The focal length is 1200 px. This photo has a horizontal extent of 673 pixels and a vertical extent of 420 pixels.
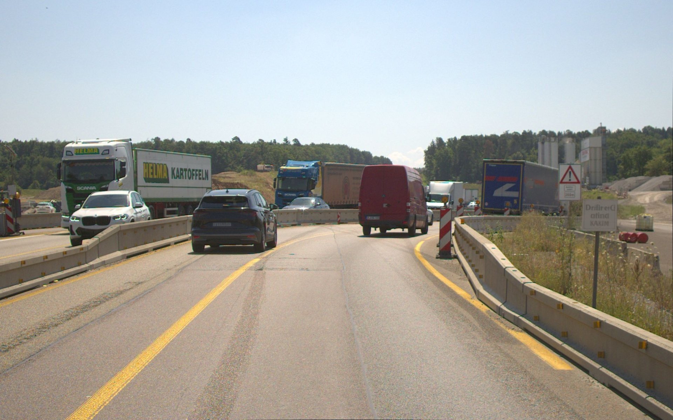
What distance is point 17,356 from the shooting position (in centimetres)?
1091

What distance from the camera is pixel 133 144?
167 ft

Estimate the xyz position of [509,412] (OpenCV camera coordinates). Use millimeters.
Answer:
(1224, 1434, 8390)

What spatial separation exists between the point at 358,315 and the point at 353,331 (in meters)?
1.62

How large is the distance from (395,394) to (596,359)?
243cm

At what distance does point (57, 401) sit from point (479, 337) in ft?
17.6

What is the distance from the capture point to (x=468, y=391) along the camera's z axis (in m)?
9.16

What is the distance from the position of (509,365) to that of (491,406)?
85.7 inches

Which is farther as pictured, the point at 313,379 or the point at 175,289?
the point at 175,289

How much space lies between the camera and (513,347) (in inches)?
471

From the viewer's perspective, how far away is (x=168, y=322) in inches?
544

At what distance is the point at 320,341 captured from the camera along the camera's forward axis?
12083 millimetres

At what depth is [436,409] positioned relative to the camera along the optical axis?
27.6 feet

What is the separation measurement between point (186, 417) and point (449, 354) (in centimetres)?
380

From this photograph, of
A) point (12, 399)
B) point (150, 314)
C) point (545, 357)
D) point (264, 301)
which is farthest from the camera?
point (264, 301)

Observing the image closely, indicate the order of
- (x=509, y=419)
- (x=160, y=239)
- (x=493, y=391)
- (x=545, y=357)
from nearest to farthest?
(x=509, y=419) < (x=493, y=391) < (x=545, y=357) < (x=160, y=239)

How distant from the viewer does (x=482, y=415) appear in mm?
8287

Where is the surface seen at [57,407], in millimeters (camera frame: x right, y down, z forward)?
(-1926, 1395, 8362)

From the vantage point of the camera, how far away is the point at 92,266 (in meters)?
23.0

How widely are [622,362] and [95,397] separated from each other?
416 cm

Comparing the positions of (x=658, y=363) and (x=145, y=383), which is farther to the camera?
(x=145, y=383)

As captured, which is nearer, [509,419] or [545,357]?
[509,419]

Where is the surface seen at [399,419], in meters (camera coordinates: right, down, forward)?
(0.43, 1.39, 7.89)
